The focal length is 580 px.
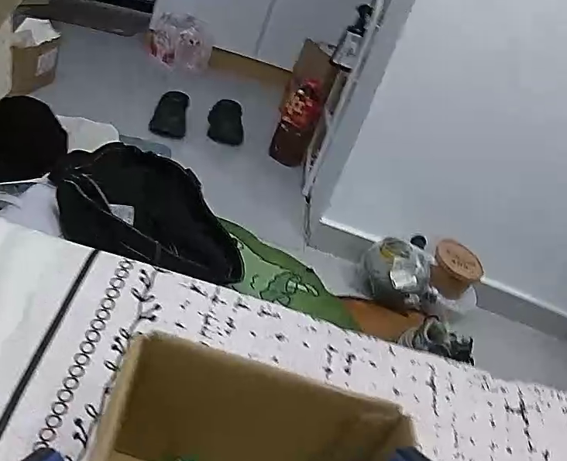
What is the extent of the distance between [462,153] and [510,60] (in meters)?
0.266

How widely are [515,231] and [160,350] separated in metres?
1.379

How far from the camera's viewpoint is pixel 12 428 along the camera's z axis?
0.310 metres

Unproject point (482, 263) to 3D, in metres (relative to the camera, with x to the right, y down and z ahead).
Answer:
(0.556, 0.079, 1.540)

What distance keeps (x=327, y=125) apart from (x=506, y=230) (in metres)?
0.600

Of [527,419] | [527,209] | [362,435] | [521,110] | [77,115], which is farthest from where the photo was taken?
[77,115]

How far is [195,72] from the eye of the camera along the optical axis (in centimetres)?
232.7

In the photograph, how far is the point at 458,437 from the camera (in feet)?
1.436

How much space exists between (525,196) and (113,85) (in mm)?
1430

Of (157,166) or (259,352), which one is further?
(157,166)

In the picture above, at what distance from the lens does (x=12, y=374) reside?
0.342m

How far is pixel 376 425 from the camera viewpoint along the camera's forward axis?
306 millimetres

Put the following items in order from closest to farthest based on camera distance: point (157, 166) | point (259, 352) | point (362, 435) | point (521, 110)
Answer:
point (362, 435) < point (259, 352) < point (157, 166) < point (521, 110)

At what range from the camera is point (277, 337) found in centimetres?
46.1

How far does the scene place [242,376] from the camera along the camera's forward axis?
0.292 m

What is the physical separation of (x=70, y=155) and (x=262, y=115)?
1066 millimetres

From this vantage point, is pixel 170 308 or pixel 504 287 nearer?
pixel 170 308

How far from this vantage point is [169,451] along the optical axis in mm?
315

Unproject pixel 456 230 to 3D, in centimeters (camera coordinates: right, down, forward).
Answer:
(46.0, -0.9, 149.1)

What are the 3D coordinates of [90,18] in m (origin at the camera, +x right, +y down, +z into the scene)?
(-0.913, -1.068, 2.597)

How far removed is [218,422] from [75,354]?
0.132 metres

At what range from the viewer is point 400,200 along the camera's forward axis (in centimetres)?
146.2

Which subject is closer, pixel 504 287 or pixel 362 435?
pixel 362 435
